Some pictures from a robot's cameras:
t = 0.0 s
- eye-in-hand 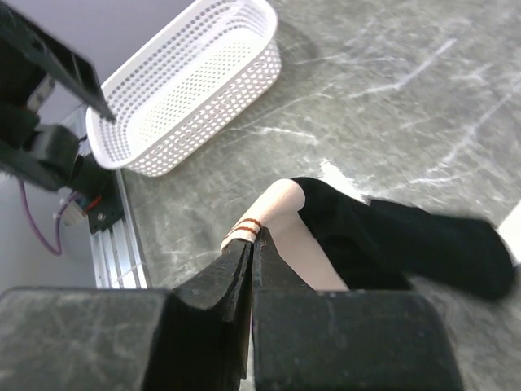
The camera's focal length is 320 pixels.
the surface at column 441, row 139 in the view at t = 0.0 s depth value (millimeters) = 371
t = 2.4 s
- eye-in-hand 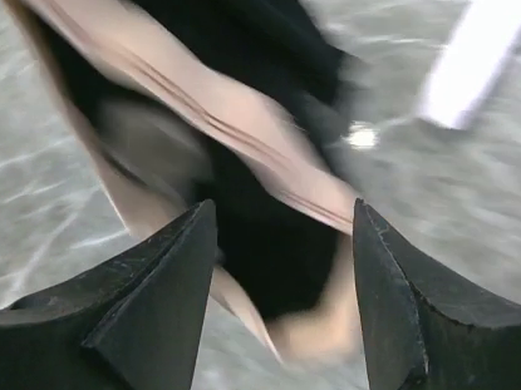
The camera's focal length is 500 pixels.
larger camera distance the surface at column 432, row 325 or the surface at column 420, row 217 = surface at column 420, row 217
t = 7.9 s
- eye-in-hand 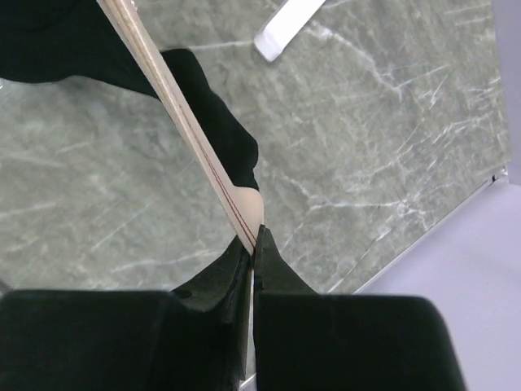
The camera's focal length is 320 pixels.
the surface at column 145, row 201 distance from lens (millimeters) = 347
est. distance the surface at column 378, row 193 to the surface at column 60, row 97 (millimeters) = 410
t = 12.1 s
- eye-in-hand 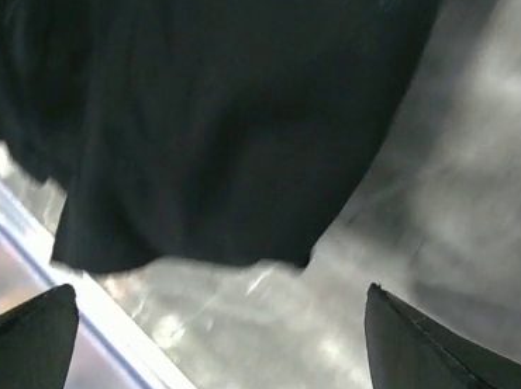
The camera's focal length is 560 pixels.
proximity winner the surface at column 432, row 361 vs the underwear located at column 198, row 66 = surface at column 432, row 361
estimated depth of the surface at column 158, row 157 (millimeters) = 159
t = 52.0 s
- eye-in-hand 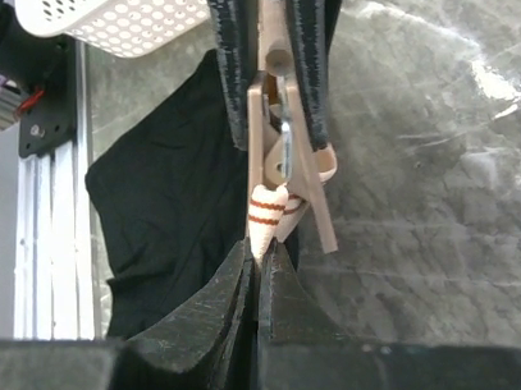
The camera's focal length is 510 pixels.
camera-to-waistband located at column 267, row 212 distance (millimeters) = 128
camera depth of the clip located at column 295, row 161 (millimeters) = 138
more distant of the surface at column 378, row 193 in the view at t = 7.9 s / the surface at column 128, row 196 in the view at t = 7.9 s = surface at column 378, row 193 in the view at t = 7.9 s
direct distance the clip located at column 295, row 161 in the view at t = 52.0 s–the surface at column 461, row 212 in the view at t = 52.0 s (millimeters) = 163
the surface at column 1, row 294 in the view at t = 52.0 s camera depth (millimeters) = 450
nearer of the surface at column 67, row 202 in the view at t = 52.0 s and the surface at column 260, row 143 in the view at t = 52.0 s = surface at column 260, row 143 in the view at t = 52.0 s
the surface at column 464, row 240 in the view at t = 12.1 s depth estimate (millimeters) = 132
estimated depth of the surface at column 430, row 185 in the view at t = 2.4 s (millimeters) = 302
